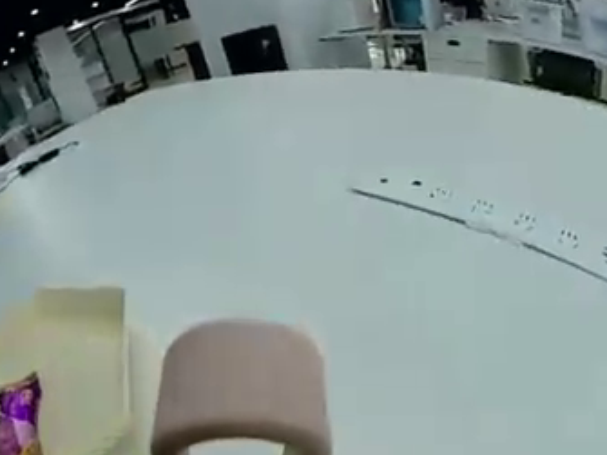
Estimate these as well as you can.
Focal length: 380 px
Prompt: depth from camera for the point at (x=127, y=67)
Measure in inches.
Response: 224.8 in.

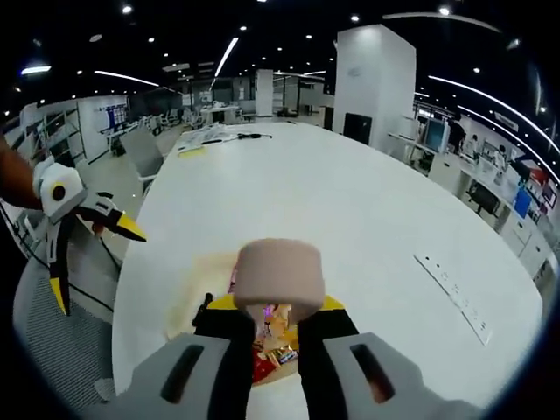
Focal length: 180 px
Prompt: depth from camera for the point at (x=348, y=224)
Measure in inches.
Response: 15.6 in.

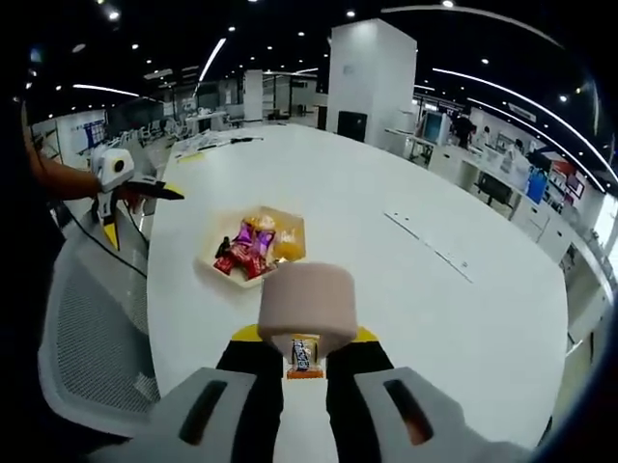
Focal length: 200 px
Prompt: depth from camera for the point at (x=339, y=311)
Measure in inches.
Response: 2.4 in.

